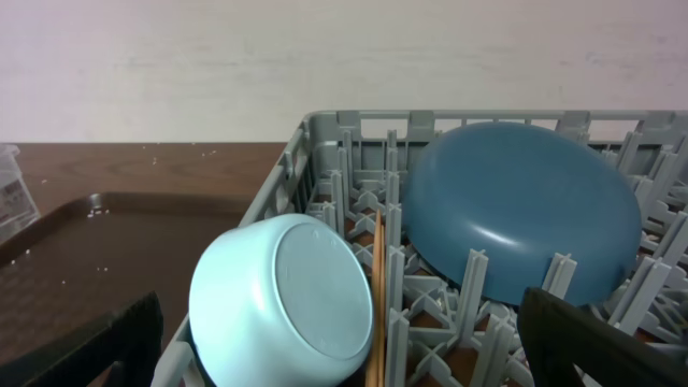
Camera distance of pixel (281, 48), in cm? About 55.3 centimetres from the camera.
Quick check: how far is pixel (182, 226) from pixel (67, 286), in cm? Just about 12.1 centimetres.
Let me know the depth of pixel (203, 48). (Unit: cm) Pixel (203, 48) sits about 56.4 centimetres away.
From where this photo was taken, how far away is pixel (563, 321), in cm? Roughly 7.5 centimetres.
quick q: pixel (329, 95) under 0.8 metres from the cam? yes
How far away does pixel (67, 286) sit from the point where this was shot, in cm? Its depth is about 33.5 centimetres.
